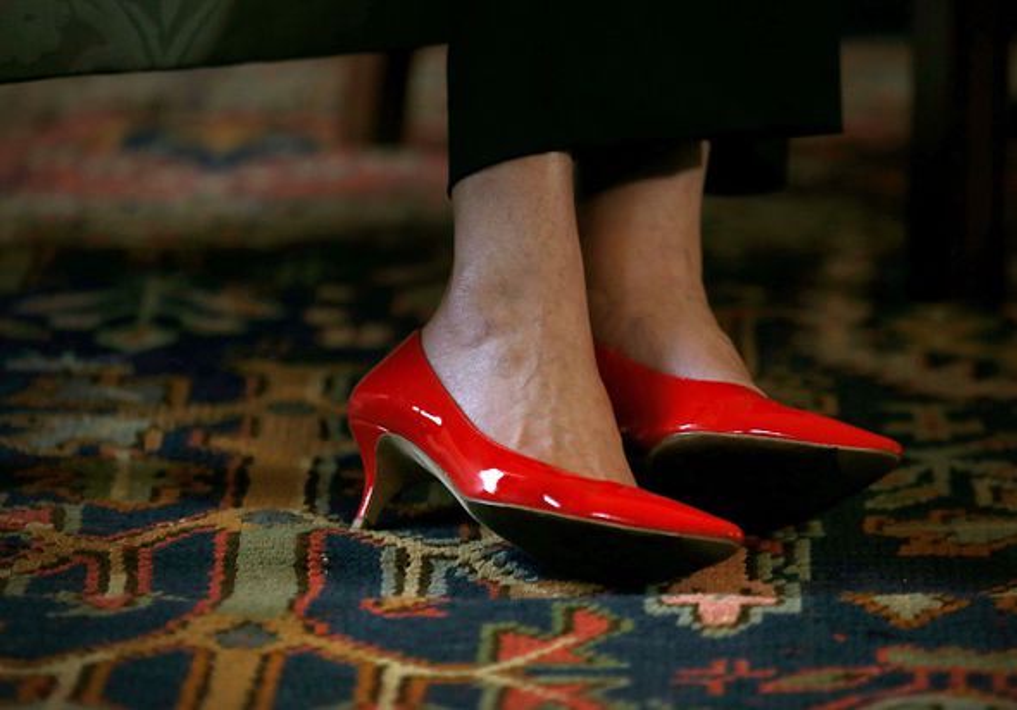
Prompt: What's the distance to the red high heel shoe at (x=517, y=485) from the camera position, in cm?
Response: 147.8 cm

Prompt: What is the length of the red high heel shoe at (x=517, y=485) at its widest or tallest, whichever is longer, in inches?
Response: 9.4 in

